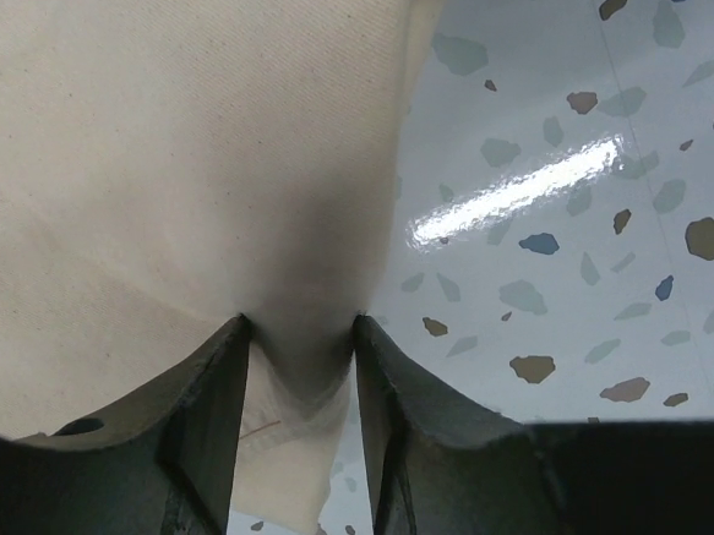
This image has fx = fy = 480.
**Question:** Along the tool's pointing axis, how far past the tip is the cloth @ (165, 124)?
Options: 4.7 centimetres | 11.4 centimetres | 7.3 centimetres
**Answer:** 4.7 centimetres

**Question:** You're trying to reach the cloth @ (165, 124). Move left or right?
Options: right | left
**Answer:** left

